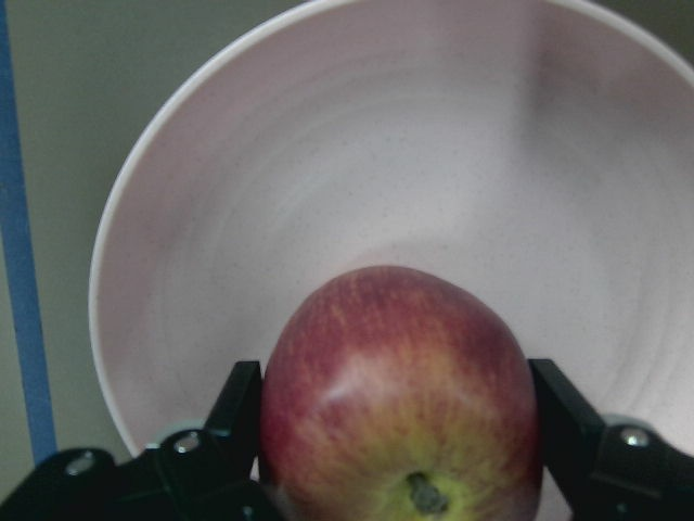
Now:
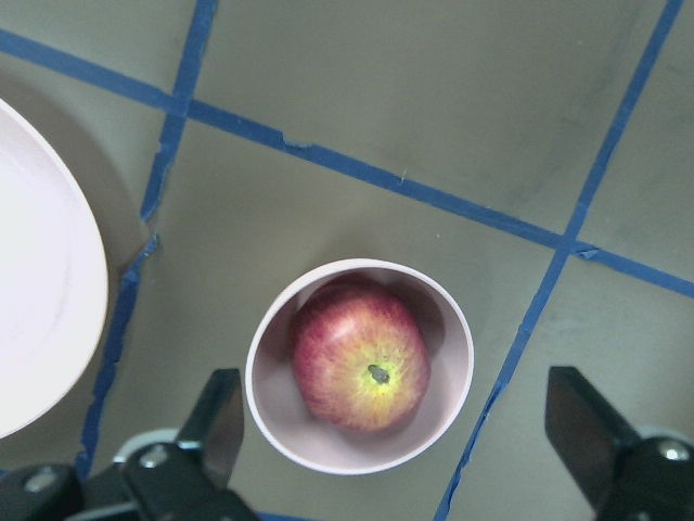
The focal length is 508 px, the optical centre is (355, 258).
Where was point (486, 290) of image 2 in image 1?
out of view
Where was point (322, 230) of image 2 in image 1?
out of view
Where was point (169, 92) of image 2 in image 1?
out of view
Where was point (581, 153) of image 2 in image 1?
out of view
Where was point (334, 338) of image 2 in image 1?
moved
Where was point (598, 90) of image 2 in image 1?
out of view
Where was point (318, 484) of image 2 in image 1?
out of view
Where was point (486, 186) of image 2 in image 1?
out of view
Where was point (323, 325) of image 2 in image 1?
moved
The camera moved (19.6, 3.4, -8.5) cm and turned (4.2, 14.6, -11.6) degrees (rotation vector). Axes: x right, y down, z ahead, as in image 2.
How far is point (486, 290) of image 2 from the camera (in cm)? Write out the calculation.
In image 1: out of view, so can't triangulate
Estimated depth: about 32.0 cm
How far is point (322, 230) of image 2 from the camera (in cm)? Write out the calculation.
In image 1: out of view, so can't triangulate
Estimated depth: about 29.0 cm
